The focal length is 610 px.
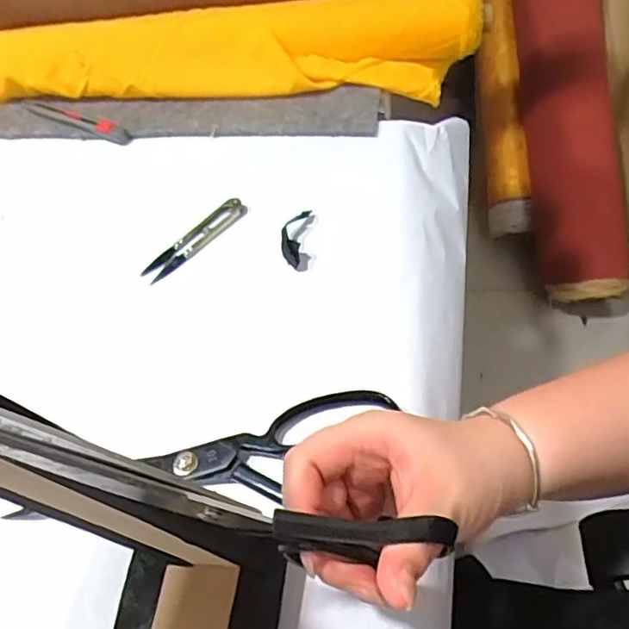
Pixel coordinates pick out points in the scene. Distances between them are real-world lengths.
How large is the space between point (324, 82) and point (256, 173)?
0.119 m

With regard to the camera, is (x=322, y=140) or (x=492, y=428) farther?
(x=322, y=140)

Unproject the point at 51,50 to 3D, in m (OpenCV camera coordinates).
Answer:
(-0.261, -0.262, 0.601)

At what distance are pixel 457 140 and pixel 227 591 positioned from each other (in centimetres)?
46.6

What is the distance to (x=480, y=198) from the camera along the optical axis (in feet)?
4.503

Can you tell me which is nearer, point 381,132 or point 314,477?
point 314,477

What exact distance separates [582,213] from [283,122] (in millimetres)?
871

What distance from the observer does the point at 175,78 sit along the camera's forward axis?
0.594 metres

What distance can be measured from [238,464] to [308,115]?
0.338 m

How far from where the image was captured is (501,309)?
1303 millimetres

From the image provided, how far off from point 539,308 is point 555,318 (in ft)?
0.125

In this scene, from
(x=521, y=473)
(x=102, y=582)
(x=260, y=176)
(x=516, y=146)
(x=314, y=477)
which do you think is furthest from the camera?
(x=516, y=146)

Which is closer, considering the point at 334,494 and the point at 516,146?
the point at 334,494

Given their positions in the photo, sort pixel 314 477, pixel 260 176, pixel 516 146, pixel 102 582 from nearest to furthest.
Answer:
pixel 314 477
pixel 102 582
pixel 260 176
pixel 516 146

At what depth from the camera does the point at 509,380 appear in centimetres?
126.0

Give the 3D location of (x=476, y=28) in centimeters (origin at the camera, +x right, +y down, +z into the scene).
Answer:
(15.1, -26.8, 56.7)

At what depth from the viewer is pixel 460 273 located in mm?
520

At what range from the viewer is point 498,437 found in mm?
324

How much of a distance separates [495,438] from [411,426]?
0.175 ft

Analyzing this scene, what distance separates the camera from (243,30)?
22.12 inches

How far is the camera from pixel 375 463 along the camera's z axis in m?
0.298

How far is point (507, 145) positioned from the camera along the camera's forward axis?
1287 millimetres

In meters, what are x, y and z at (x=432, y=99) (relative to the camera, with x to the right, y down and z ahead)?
(0.116, -0.212, 0.596)
